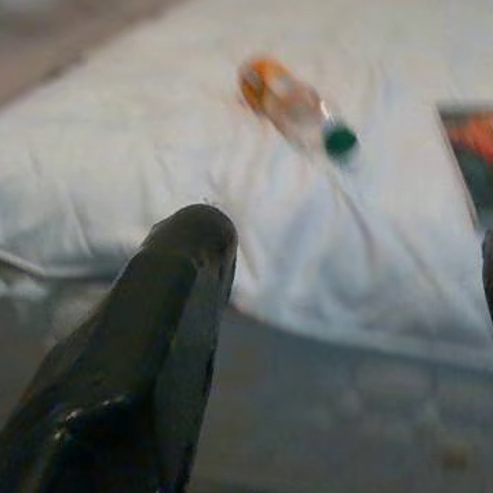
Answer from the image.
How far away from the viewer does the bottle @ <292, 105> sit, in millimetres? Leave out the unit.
590
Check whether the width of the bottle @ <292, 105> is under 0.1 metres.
yep
